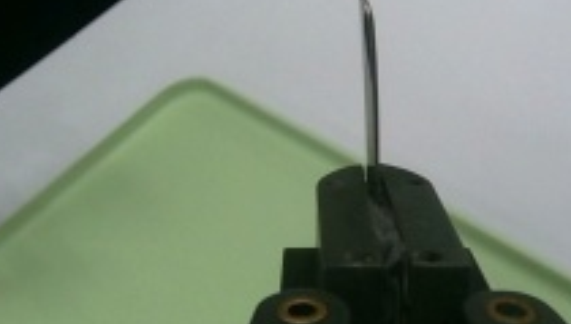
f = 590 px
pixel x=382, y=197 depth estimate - 4.2 inches
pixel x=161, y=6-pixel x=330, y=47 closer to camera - pixel x=330, y=47
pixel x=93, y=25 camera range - 24.6 inches
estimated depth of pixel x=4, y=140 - 21.4 inches
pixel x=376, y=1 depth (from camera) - 19.6 inches
